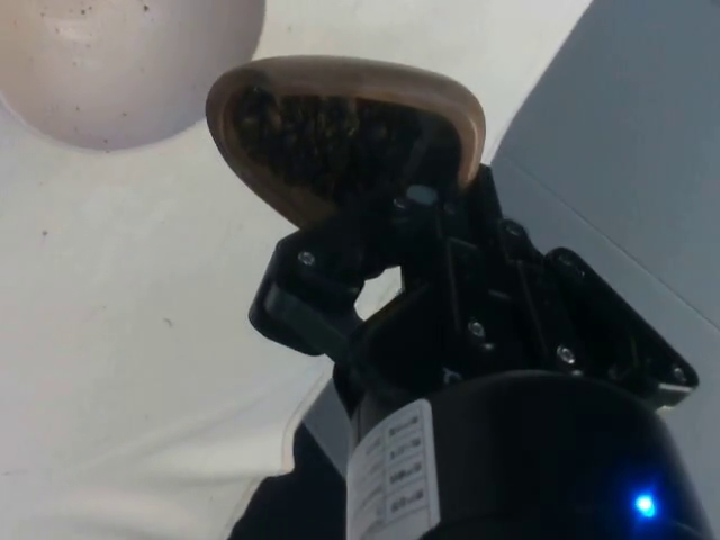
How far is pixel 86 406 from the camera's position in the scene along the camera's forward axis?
0.516 meters

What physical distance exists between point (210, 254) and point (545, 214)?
37.88 inches

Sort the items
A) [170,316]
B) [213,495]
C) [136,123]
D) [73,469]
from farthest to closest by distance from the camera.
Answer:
[213,495]
[73,469]
[170,316]
[136,123]

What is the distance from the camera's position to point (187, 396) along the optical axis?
1.946ft

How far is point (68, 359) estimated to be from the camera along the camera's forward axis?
469mm

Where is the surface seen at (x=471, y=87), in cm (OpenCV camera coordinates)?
(8.5, -15.1, 53.1)

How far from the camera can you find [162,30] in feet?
1.067

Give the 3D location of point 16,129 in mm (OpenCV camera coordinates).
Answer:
(-167, -73, 333)

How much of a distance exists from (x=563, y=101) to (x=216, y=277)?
3.090 feet

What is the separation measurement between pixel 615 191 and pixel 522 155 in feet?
0.627

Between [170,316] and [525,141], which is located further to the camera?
[525,141]

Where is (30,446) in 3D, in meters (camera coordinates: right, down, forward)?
(-0.245, 0.121, 0.510)

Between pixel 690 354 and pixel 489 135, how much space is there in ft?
2.644

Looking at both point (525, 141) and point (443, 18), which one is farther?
point (525, 141)

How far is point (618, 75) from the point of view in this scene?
117.8 cm

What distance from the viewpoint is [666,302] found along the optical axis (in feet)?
3.981

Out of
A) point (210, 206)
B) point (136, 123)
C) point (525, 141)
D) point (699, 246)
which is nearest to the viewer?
point (136, 123)

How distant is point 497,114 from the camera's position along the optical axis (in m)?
0.578

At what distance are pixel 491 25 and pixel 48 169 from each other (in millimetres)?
314

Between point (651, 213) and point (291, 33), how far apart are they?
0.972 m

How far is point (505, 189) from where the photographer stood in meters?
1.363

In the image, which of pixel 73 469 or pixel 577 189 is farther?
pixel 577 189

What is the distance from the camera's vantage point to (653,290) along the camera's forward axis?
1.224 m
